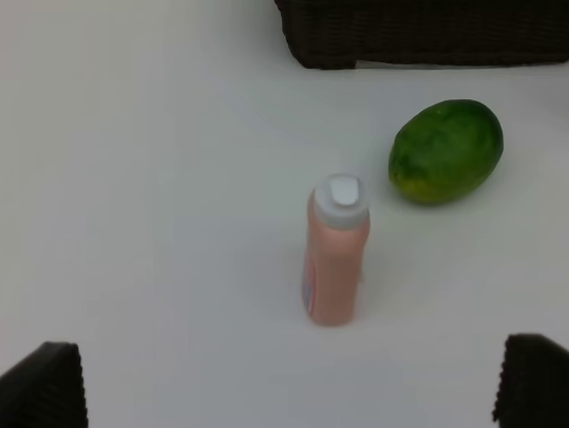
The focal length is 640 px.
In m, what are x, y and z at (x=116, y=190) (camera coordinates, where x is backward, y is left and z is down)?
(-0.460, 0.121, -0.017)

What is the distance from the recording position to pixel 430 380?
0.381m

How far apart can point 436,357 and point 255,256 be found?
0.130 metres

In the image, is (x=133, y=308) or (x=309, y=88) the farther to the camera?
(x=309, y=88)

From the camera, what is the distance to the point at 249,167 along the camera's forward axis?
0.476 metres

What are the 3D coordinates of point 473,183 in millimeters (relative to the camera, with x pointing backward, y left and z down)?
(-427, -124, -20)

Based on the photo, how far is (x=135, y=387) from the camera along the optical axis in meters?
0.374

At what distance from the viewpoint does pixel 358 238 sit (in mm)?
327

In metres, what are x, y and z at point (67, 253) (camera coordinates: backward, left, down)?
(-0.427, 0.145, 0.026)

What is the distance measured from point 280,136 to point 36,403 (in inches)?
16.16

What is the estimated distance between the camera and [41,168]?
0.470m

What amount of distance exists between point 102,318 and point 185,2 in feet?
1.074

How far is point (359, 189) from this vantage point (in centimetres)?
32.2

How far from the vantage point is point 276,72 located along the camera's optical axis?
539mm

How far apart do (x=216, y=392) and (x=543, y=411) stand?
0.951ft

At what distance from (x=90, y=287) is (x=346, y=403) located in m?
0.175

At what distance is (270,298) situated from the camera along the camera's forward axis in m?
0.411

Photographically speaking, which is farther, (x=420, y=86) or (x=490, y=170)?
(x=420, y=86)

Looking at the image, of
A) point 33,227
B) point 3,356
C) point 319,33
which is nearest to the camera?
point 3,356

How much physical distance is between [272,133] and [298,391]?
20.5cm

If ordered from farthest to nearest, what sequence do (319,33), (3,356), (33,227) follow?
(319,33) → (33,227) → (3,356)

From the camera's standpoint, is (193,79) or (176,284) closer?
(176,284)

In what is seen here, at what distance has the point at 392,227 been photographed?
44.6 centimetres
